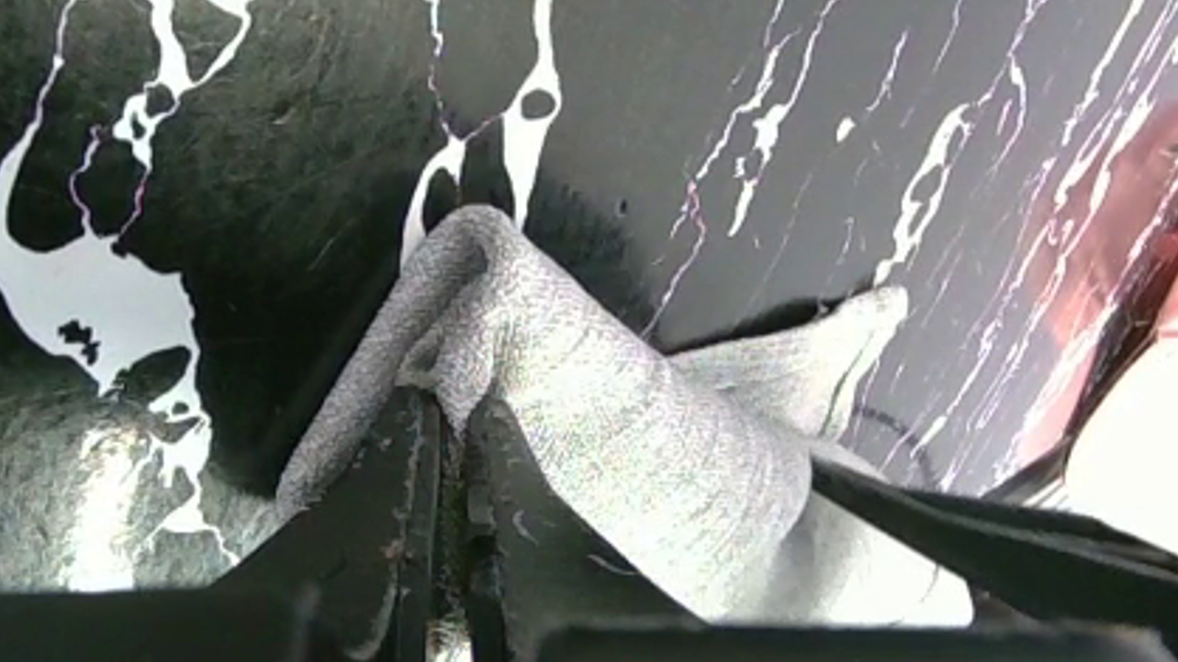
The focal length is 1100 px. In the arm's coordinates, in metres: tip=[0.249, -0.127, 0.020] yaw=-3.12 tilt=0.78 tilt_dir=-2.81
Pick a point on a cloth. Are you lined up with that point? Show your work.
Cloth: pixel (674, 454)
Where the gripper would land, going straight down: (401, 365)
Gap right in the image ≈ 0.037 m
Gap up in the image ≈ -0.028 m
Image right, in the arm's axes = (cos(yaw), sin(yaw)) = (cos(-3.12), sin(-3.12)) = (-1.000, -0.022)
Image up, in the arm's axes = (-sin(yaw), cos(yaw)) = (0.022, -1.000)
Move = gap right × image right + gap up × image up = 0.037 × (-1.000, -0.022) + (-0.028) × (0.022, -1.000) = (-0.038, 0.027) m
Goal = tip + move = (0.249, -0.127) + (-0.038, 0.027) = (0.211, -0.100) m
Distance to move = √((-0.038)² + 0.027²) = 0.047 m
Lined up (within 0.02 m)? 0.047 ≥ 0.02, so no
